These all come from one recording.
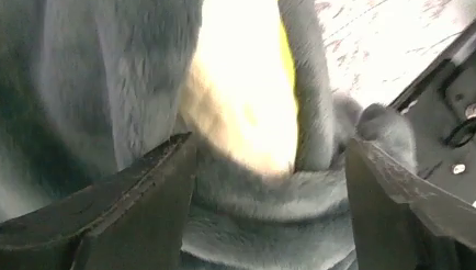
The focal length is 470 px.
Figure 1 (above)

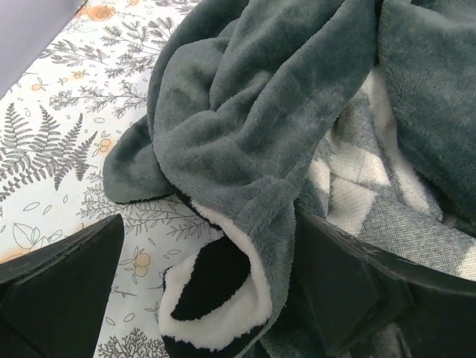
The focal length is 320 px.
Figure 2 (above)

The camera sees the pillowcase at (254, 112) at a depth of 18.3 centimeters.
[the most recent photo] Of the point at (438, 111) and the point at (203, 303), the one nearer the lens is the point at (203, 303).
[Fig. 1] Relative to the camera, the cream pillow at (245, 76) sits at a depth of 14.9 centimeters.
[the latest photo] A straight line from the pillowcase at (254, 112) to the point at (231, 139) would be 2.1 centimeters long.
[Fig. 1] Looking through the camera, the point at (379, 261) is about 10.7 centimeters away.
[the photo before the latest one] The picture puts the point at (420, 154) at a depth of 41.0 centimeters.
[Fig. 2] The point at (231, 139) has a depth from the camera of 17.8 centimeters.
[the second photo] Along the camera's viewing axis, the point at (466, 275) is 17.8 centimeters out.
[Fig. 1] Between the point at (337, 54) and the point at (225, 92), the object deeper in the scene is the point at (337, 54).
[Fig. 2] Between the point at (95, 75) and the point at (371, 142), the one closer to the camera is the point at (371, 142).
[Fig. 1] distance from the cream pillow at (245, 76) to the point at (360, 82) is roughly 25.9 centimeters
